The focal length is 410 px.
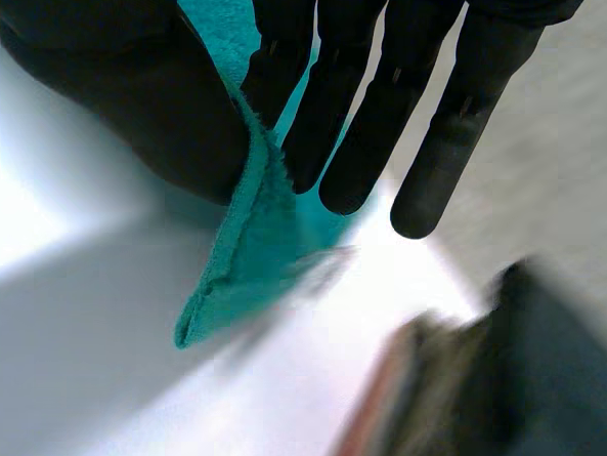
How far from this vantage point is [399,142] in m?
0.57

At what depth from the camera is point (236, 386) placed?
20.9 cm

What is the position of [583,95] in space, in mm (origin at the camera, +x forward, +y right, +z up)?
(466, 321, 151)

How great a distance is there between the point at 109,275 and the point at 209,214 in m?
0.08

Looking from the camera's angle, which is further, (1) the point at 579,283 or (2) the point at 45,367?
(1) the point at 579,283

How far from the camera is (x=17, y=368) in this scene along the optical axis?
0.15 meters

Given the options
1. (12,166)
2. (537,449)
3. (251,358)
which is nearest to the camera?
(537,449)

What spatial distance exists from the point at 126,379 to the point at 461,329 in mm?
236

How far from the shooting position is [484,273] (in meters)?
0.57

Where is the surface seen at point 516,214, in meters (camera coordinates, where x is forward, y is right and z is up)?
(0.533, 0.279, 0.017)

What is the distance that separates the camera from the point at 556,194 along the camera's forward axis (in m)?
0.51

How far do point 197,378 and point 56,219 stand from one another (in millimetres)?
101

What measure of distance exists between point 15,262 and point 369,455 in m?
0.19

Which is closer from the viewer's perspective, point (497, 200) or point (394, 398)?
point (394, 398)

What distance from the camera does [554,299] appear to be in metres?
0.22

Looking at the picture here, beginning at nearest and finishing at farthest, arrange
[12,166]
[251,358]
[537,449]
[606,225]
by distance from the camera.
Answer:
[537,449] < [12,166] < [251,358] < [606,225]

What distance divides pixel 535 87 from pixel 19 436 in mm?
564

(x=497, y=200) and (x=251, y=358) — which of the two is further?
(x=497, y=200)

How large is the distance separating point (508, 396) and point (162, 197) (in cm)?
20.6

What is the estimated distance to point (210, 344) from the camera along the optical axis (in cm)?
21.1

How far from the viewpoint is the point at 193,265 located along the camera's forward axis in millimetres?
230

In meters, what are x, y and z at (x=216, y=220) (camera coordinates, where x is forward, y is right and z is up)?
(0.264, -0.057, 0.005)

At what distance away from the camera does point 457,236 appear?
57.5cm
